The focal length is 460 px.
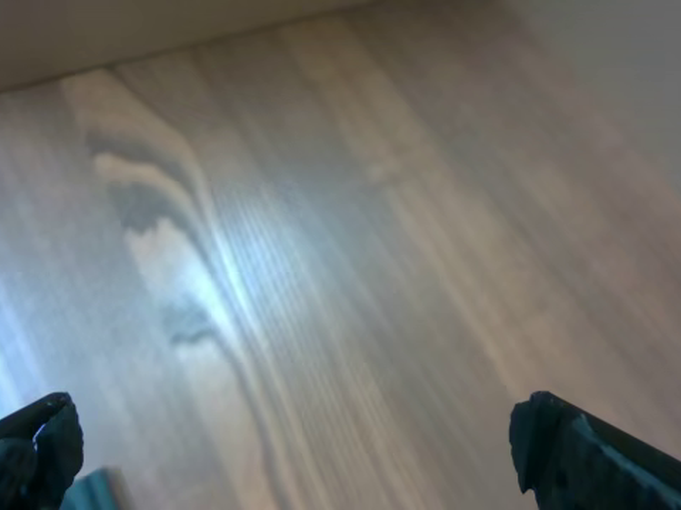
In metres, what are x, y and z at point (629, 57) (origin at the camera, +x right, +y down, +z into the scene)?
(0.375, -0.259, 0.629)

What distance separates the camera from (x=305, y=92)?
567 mm

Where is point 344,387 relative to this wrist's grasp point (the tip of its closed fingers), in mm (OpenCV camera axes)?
(11, 89, 334)

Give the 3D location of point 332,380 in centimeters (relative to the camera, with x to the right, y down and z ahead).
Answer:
(-0.8, 11.7, 42.9)

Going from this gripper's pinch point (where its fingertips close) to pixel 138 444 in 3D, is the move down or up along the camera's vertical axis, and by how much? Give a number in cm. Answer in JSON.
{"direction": "down", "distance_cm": 12.4}

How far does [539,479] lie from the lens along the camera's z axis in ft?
0.302

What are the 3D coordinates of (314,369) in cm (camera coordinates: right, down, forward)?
(-2.5, 10.6, 42.9)

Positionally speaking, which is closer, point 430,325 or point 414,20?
point 430,325

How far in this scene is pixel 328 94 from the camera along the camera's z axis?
57.4 cm

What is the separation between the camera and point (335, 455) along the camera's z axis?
403 millimetres

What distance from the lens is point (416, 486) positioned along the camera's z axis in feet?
1.339

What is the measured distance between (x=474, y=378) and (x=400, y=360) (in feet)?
0.251

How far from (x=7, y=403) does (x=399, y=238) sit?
1.303ft

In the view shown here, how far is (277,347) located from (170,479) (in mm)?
141

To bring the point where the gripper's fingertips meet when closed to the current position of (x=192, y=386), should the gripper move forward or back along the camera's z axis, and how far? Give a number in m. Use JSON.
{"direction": "forward", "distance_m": 0.303}

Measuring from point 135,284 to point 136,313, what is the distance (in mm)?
30

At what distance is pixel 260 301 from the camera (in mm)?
444

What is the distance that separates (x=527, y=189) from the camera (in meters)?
0.583

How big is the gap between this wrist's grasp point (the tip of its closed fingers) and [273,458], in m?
0.330

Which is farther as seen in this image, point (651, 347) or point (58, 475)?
point (651, 347)

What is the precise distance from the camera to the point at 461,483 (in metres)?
0.419

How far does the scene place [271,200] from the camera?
493mm

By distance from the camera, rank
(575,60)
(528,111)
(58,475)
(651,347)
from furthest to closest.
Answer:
(575,60) → (528,111) → (651,347) → (58,475)

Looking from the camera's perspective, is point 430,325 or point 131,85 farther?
point 131,85

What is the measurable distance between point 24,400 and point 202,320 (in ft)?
0.520

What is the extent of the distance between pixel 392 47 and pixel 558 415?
2.076ft

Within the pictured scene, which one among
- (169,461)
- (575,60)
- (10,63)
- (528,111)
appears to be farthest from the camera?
(575,60)
